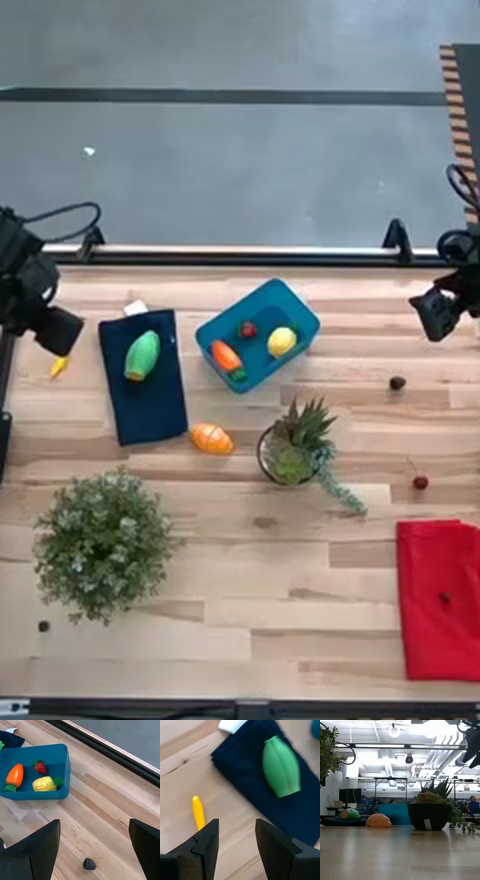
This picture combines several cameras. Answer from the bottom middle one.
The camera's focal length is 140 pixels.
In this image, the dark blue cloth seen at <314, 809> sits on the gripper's right.
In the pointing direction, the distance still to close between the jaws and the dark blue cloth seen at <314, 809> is 14.0 centimetres.
